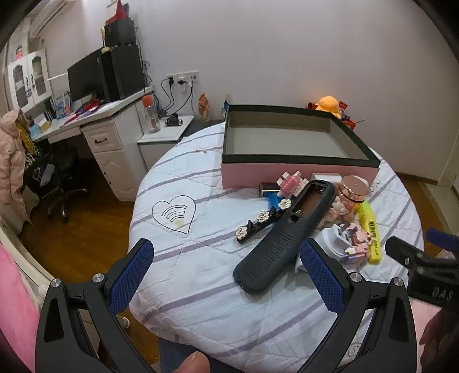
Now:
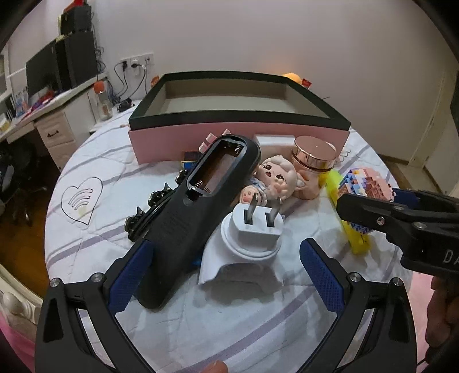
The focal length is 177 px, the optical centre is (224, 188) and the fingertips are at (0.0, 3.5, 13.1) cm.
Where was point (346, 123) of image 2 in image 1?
[378, 162]
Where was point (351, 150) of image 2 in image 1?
[380, 181]
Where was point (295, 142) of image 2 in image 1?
[342, 181]
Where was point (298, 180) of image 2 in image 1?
[341, 208]
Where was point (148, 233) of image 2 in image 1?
[261, 241]
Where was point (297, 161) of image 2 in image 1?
[342, 194]
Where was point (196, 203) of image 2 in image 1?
[296, 223]
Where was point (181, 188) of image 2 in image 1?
[286, 214]
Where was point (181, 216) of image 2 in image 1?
[286, 231]
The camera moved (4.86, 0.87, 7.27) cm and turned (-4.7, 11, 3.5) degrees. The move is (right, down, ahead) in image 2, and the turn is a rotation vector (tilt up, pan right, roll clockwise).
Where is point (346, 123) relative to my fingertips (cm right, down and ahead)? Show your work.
Same point in image 1: (378, 162)
Lens distortion: too large to triangulate
Estimated depth ≈ 18.8 cm
Right of the camera ≈ 16.7 cm
Down from the camera ≈ -9.0 cm
From the fingertips = (right, down, depth) - fingertips = (16.7, -9.0, 18.8) - (0.0, 3.5, 13.1) = (16.7, -12.5, 5.7) cm
Would closing now pinch that exact spot? no
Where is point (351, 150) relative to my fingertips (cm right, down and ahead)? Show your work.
Same point in image 1: (380, 181)
Lens distortion: too large to triangulate
Estimated depth ≈ 24.4 cm
Right of the camera ≈ 22.0 cm
Down from the camera ≈ -6.7 cm
From the fingertips = (right, down, depth) - fingertips = (22.0, -6.7, 24.4) - (0.0, 3.5, 13.1) = (22.0, -10.2, 11.3) cm
Would closing now pinch that exact spot? no
